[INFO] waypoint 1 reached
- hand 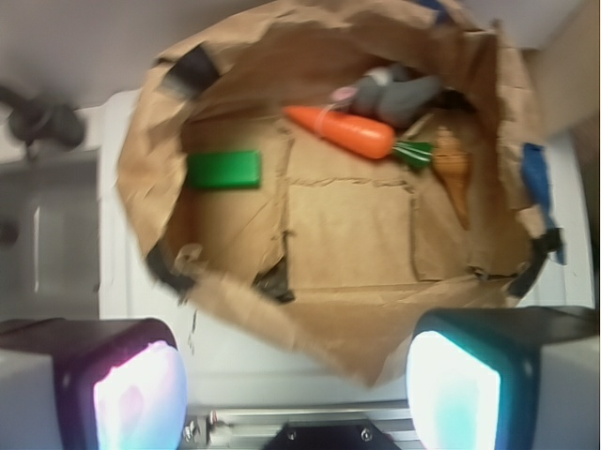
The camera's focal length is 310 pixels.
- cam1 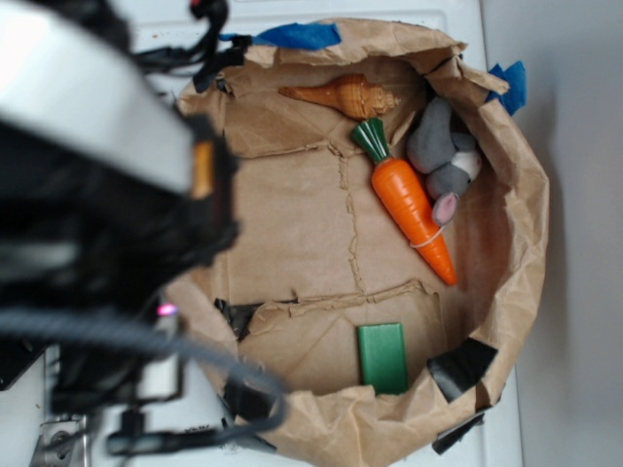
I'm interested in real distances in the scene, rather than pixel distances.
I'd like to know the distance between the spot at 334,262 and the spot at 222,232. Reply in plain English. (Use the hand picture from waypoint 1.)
In the real scene, the spot at 334,262 and the spot at 222,232 are separated by 9.9cm, point to point.
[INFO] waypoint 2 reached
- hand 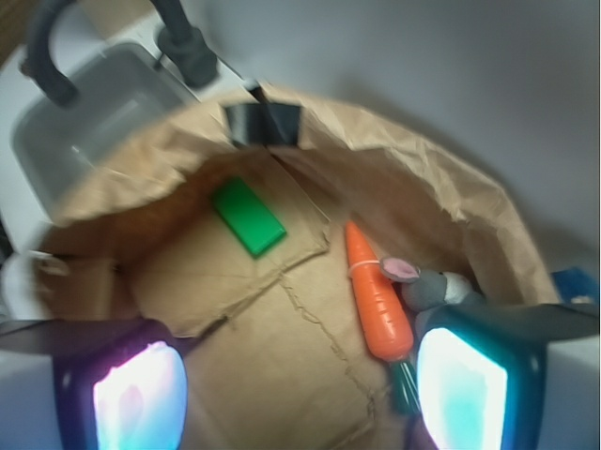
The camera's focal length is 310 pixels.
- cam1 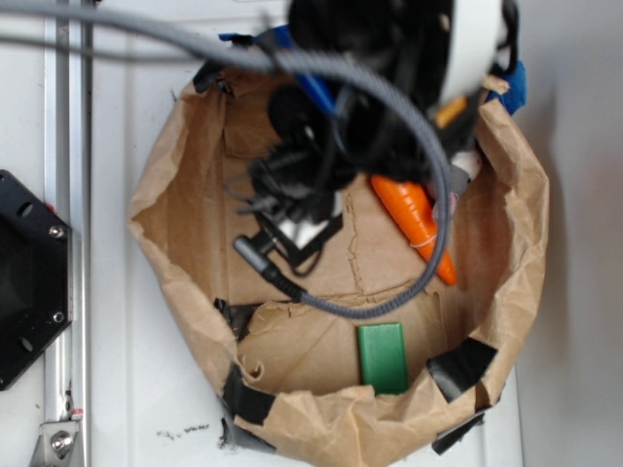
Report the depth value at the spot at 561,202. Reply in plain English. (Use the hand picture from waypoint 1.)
The scene depth at the spot at 561,202 is 25.9cm.
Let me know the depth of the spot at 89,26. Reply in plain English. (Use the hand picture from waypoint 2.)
The spot at 89,26 sits 37.3cm from the camera.
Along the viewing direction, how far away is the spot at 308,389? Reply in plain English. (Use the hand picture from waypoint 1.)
The estimated depth of the spot at 308,389 from the camera is 25.1cm.
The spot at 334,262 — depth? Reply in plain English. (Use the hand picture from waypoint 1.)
The photo places the spot at 334,262 at a depth of 25.5cm.
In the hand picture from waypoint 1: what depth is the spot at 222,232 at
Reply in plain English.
The spot at 222,232 appears at a camera distance of 26.6cm.
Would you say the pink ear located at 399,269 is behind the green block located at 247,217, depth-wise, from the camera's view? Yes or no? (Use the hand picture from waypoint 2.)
no
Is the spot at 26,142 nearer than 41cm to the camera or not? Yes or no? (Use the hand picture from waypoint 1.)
yes
